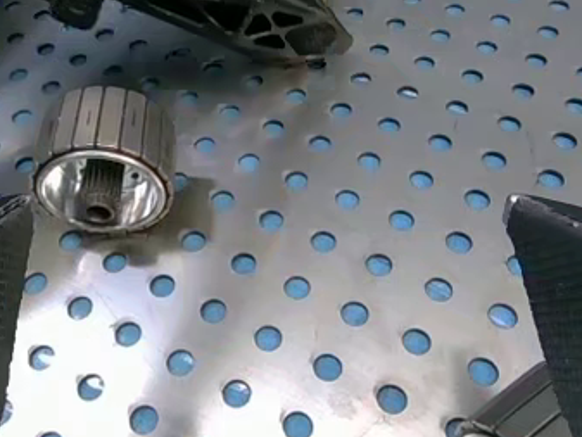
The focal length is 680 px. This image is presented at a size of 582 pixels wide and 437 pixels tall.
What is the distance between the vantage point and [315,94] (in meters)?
0.212

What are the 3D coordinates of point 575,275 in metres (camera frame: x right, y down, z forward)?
(0.035, 0.007, 0.091)

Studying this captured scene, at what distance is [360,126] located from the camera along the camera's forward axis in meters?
0.205

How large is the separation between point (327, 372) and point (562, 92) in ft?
0.367

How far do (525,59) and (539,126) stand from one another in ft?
0.090

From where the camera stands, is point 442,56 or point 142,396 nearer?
point 142,396

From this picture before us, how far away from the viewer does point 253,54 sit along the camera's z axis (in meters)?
0.213

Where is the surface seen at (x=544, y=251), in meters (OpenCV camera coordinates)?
(0.034, 0.004, 0.098)

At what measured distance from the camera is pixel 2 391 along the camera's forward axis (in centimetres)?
8.4

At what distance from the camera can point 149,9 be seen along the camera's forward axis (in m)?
0.186

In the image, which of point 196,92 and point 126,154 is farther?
point 196,92

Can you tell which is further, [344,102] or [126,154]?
[344,102]

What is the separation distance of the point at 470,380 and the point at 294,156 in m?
0.075

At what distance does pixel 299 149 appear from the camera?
200mm

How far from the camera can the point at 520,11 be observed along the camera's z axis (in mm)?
232

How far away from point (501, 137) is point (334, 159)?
48mm

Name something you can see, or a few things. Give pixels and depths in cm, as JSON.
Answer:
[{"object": "roller", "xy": [106, 178], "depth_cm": 16.5}]

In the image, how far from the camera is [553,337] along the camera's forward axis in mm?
98
